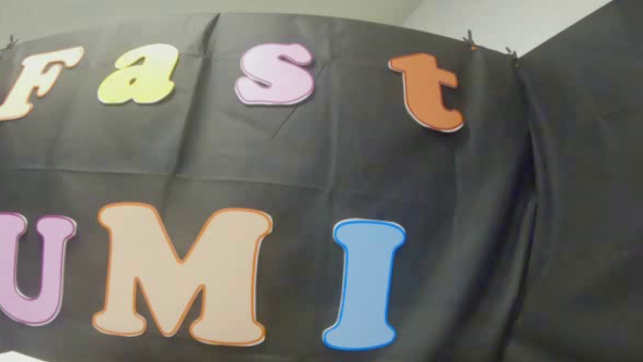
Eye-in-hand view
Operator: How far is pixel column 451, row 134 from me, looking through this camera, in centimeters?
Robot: 85.5
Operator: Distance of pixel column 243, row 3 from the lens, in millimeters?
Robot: 1906
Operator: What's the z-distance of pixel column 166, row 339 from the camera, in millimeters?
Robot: 586
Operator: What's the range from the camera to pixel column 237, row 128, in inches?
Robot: 30.5
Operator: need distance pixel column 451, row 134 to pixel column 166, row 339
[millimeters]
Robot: 865
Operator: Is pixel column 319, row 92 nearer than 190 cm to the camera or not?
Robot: Yes
